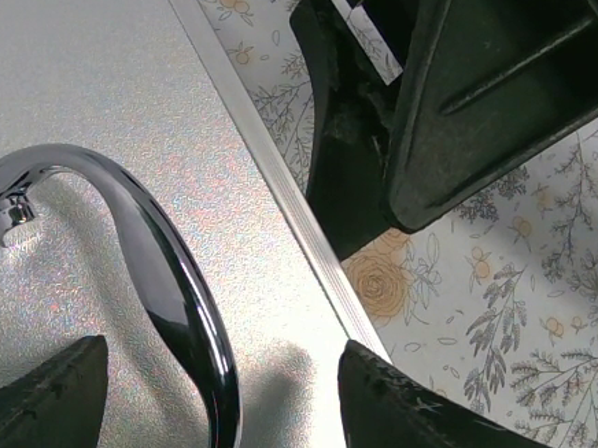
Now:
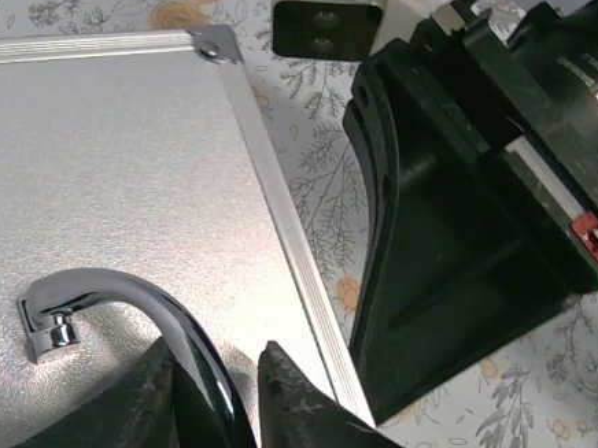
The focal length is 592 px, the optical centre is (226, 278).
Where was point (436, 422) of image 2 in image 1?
[426, 323]
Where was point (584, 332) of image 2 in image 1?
[584, 229]
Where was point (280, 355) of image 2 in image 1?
moved
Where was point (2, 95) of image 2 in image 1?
out of view
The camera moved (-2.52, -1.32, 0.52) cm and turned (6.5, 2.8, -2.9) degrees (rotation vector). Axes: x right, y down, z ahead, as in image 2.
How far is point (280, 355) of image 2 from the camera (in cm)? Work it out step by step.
Same point in image 1: it moved, so can't triangulate
Depth ~ 12.8 cm
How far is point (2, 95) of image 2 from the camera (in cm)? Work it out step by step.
Same point in image 1: out of view, so can't triangulate
Depth ~ 16.9 cm
